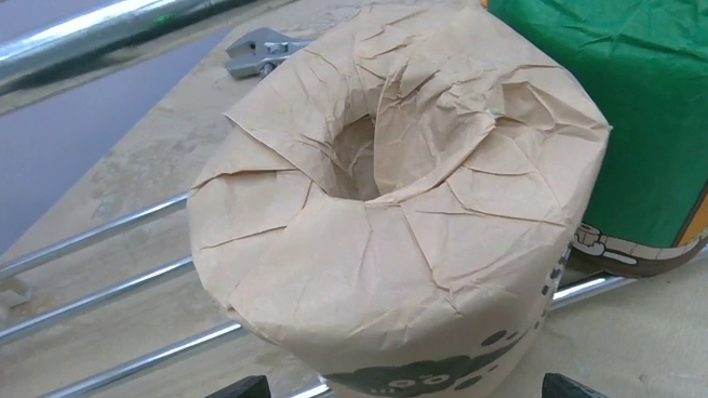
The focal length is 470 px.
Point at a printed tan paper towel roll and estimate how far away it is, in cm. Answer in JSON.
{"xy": [396, 289], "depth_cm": 10.4}
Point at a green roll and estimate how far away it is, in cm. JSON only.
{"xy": [698, 70], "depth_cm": 11.9}
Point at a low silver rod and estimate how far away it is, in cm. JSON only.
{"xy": [112, 227], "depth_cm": 32.1}
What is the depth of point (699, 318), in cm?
21.8
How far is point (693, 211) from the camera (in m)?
0.165
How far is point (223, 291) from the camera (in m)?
0.109
